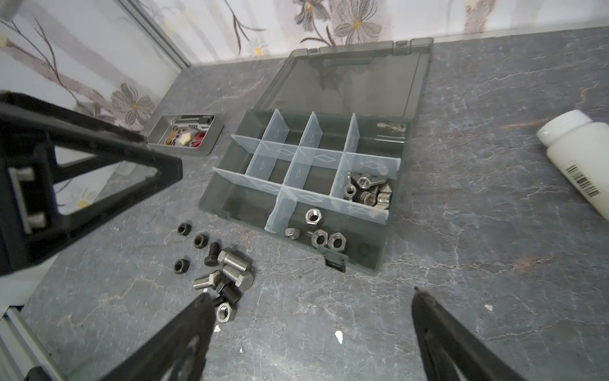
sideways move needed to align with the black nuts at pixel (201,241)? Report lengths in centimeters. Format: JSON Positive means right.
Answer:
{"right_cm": -19.6}
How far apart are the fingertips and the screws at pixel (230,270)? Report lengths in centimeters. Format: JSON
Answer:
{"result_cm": 26.7}
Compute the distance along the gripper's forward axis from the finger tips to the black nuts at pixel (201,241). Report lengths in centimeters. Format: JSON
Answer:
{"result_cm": 23.8}
